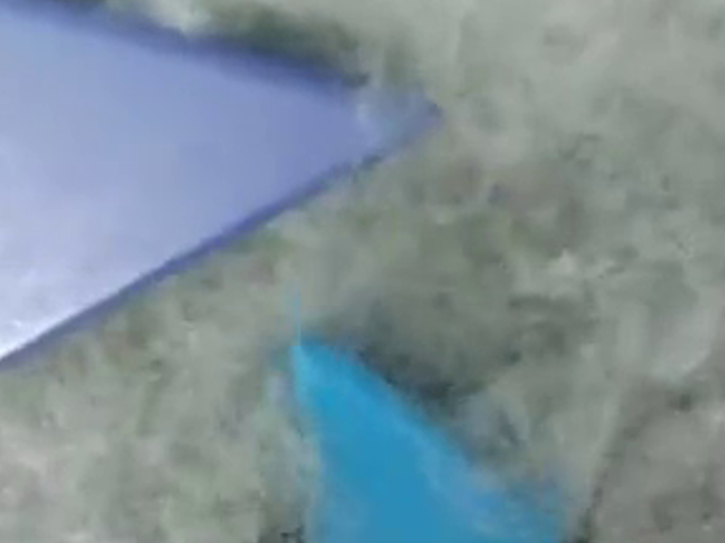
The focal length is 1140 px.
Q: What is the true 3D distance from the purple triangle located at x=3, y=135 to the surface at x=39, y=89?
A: 0.5 cm
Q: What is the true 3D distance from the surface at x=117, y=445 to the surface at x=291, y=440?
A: 1.8 cm
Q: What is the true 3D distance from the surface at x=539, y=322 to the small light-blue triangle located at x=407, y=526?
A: 2.5 cm
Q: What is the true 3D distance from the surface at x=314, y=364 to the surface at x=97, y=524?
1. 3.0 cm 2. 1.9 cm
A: 1. 3.0 cm
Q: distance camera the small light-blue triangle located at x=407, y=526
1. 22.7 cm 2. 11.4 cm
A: 2. 11.4 cm
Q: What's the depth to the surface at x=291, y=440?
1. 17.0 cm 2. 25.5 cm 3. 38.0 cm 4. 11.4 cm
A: 4. 11.4 cm
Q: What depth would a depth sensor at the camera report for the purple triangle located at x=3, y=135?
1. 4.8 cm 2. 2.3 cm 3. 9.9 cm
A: 3. 9.9 cm
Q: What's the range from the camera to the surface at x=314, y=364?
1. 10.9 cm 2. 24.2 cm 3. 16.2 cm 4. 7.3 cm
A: 1. 10.9 cm
